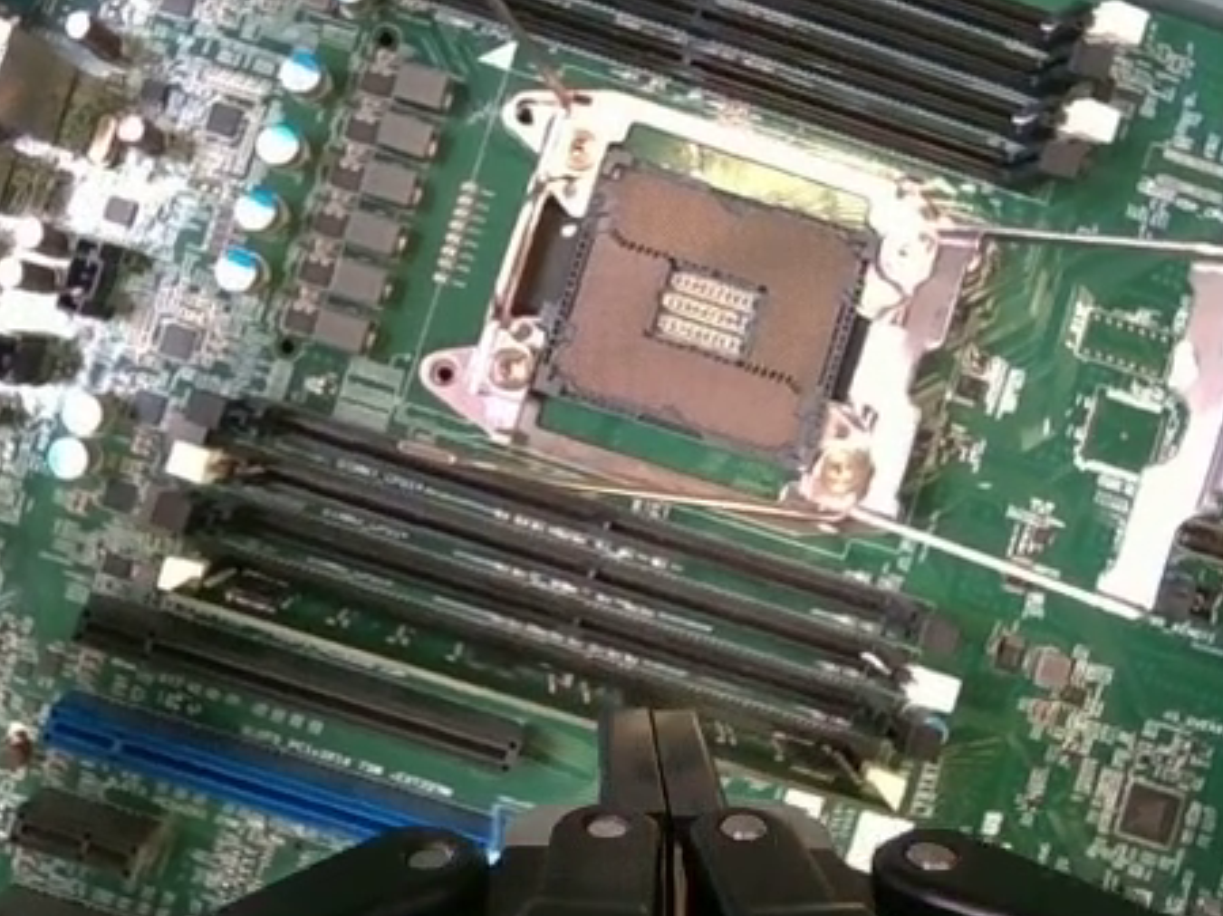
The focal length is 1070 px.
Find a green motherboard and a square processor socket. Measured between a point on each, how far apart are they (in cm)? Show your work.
Green motherboard: at (1104, 740), depth ≈ 22.2 cm
Square processor socket: at (707, 319), depth ≈ 22.2 cm
Gap in the image plane ≈ 12.2 cm
Depth gap = 22.2 - 22.2 = 0.0 cm
Straight-line distance = √(gap in the image plane² + depth gap²) = √(12.2² + 0.0²) = 12.2 cm
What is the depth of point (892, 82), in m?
0.220
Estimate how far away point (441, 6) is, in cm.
22.2
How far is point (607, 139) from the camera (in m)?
0.221
